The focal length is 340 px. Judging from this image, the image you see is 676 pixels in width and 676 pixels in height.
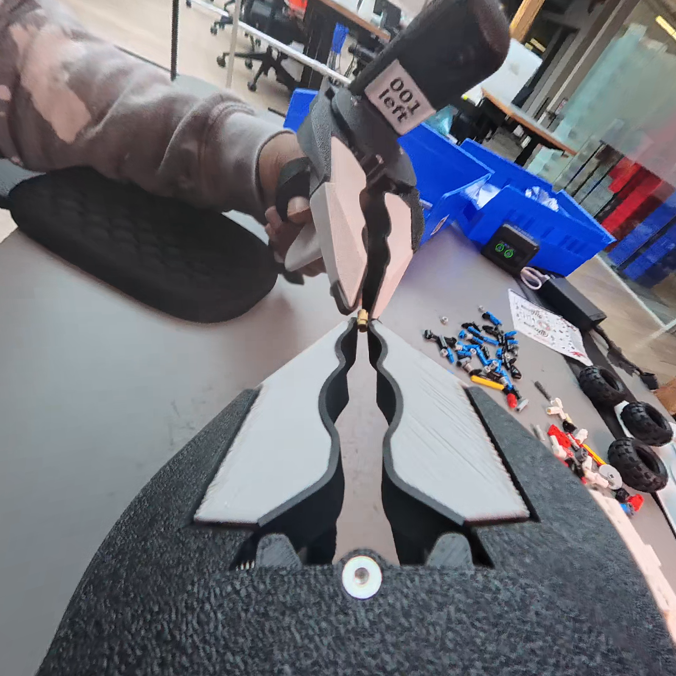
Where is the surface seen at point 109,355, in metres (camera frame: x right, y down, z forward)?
(-0.139, 0.012, 0.224)

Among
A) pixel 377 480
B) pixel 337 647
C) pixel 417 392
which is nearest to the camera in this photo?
pixel 337 647

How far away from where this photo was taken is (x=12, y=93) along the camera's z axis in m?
0.275

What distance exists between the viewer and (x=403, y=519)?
0.230 feet

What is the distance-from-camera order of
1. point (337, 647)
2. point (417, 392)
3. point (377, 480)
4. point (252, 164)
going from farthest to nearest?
point (252, 164), point (377, 480), point (417, 392), point (337, 647)

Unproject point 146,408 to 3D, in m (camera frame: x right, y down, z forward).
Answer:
(-0.110, 0.042, 0.209)

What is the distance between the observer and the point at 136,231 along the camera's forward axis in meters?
0.279

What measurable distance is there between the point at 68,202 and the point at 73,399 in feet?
0.523

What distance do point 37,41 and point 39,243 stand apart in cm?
14.2

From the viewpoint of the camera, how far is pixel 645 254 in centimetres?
389.2

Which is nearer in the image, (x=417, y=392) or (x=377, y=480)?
(x=417, y=392)

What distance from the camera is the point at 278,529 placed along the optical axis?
63 millimetres

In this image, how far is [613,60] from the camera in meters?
4.478

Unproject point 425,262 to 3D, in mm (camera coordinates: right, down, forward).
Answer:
(126, -105, 481)

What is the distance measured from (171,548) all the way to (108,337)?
0.694 feet

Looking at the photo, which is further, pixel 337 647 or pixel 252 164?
pixel 252 164

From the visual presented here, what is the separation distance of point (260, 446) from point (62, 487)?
5.97 inches

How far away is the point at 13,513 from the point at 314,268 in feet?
0.678

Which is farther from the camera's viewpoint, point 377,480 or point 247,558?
point 377,480

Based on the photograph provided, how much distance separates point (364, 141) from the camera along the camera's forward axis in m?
0.205

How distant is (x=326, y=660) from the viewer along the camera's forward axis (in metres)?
0.041

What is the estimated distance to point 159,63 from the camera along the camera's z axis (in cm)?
254.5

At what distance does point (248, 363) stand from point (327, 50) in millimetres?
3011
